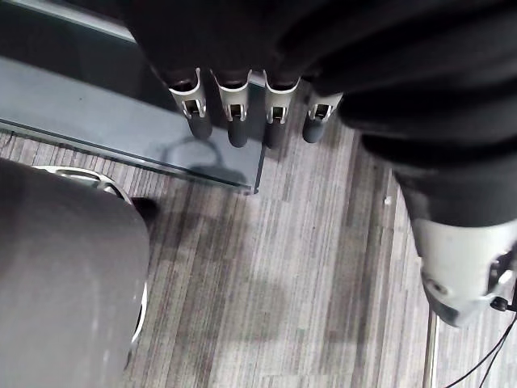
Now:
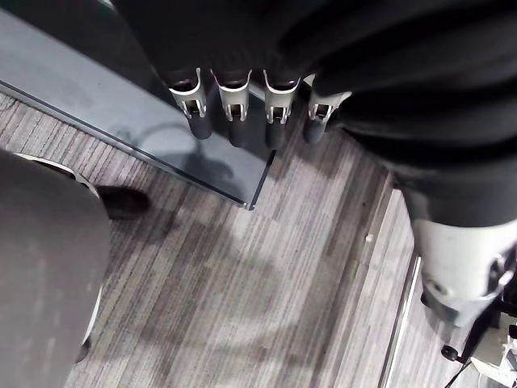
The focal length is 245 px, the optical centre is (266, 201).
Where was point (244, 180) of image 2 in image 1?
[244, 165]
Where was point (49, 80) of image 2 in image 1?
[33, 105]
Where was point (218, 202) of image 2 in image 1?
[224, 194]
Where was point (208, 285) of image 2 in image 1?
[232, 277]
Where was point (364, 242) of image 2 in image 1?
[384, 205]
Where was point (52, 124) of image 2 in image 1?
[50, 151]
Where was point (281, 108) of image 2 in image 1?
on the gripper
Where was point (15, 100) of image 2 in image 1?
[11, 135]
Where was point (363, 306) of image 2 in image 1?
[395, 271]
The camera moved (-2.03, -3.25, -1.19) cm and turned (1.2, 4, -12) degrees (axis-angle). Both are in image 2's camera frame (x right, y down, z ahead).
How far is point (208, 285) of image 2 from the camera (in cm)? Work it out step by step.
In image 1: (232, 277)
Lens distortion: small
Without the rotation = (232, 277) rotated by (-1.2, -4, 12) degrees = (198, 273)
Parallax in y = 273 - 285 = -12 px
Pixels from centre = 273 - 201 = 72 px
Depth = (focal length * move down - pixels from centre * move ahead) / parallax = (245 * (-3.25) - 72 * (-1.19)) / (-12) = (-796.25 - (-85.68)) / (-12) = -710.57 / (-12) = 59.2 cm
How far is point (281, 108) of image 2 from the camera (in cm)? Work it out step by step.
In image 1: it moves with the camera, so can't triangulate
Depth by eye: about 13.8 cm
